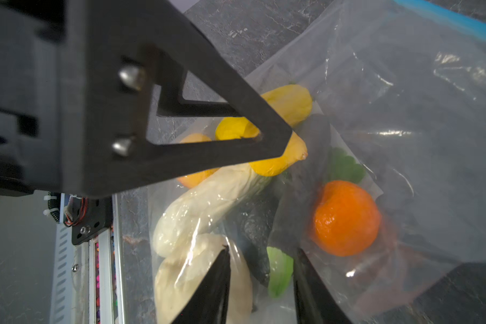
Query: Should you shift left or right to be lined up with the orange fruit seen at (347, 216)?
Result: right
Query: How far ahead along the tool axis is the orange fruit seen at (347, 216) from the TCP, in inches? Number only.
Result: 1.5
